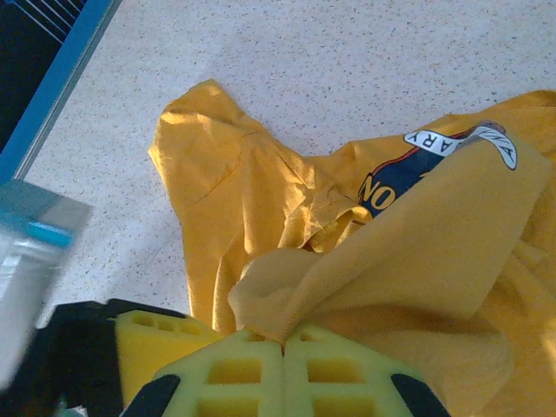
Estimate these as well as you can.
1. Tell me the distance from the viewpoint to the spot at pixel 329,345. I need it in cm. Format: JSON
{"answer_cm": 7}
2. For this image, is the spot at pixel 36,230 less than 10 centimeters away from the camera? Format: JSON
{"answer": true}
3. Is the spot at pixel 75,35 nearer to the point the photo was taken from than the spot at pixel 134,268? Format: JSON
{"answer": false}
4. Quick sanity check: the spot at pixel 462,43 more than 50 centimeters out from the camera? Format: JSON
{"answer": false}
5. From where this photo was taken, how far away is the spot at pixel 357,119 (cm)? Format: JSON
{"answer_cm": 37}
